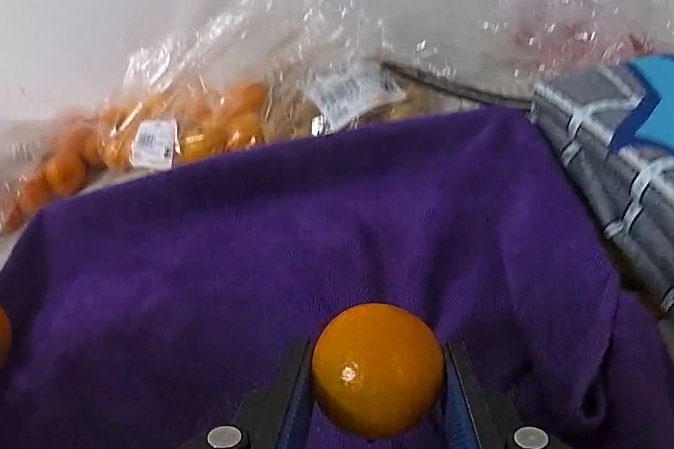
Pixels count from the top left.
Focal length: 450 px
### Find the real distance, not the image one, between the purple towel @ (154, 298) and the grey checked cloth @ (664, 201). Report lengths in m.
~0.239 m

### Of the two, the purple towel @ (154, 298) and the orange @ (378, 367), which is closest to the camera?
It looks like the orange is nearer.

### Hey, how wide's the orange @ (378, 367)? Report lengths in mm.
Probably around 33 mm.

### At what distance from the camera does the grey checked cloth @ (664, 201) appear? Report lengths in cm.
13.4 cm.

